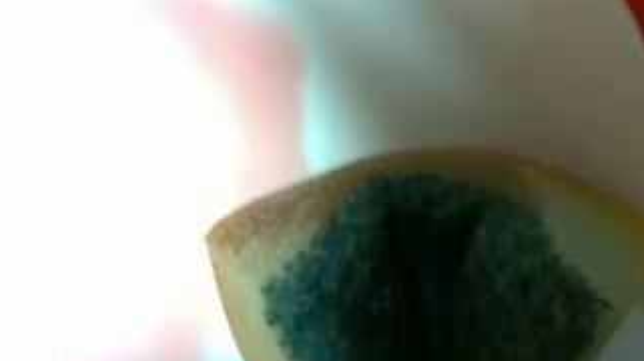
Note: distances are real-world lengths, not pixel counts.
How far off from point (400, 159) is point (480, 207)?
0.012m

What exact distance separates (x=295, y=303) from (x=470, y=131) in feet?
0.102

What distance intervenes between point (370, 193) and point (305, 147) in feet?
0.038

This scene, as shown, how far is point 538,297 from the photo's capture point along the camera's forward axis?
0.073 metres

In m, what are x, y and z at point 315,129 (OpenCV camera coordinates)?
(0.000, -0.006, 0.080)

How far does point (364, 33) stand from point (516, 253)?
0.103 feet

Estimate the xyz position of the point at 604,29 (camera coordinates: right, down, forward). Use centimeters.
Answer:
(4.0, -2.1, 8.8)

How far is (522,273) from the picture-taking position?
0.073m

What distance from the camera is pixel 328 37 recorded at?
7.7 centimetres

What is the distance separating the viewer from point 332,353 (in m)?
0.076

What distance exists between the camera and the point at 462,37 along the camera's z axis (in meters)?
0.080

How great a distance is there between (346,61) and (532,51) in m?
0.025

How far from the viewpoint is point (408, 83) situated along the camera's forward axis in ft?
0.263

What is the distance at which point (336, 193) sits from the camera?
0.244 ft

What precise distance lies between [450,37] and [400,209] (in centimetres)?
2.3

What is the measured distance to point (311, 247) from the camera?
0.244 ft

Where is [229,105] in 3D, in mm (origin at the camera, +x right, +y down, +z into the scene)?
(-10, -9, 78)

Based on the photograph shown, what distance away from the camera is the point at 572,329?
0.074m
